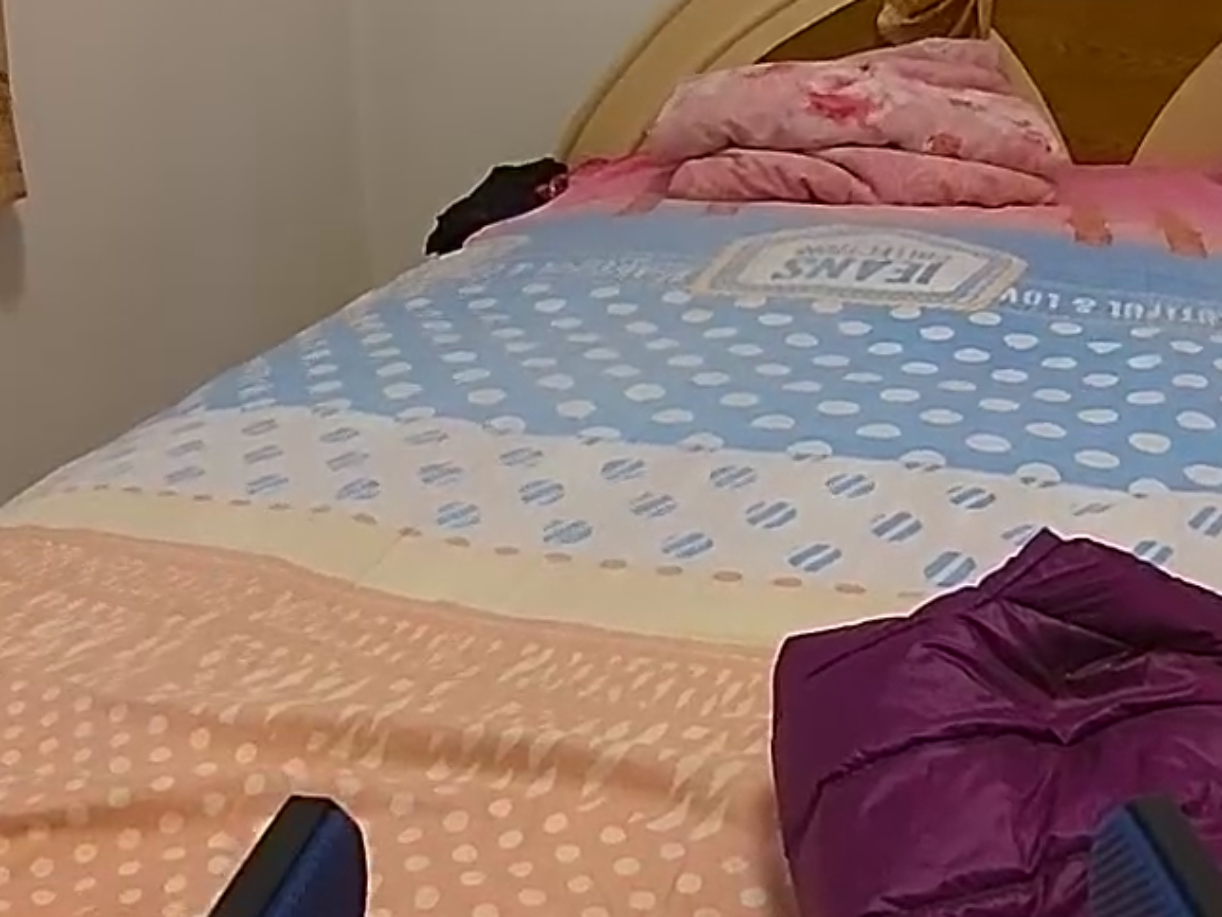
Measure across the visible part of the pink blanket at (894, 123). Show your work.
Real size ≈ 56.2 cm
Endpoints: (654, 123), (1052, 123)
Size in the image = 1052 - 654 = 398 px
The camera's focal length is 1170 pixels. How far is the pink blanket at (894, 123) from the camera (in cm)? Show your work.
Distance from the camera = focal length × real size / size in the image = 1170 × 56.2 / 398 = 165.2 cm
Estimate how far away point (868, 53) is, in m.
1.88
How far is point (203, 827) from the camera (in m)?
0.43
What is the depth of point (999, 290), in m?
1.12
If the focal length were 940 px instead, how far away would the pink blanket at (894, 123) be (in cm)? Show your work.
Distance from the camera = focal length × real size / size in the image = 940 × 56.2 / 398 = 132.7 cm
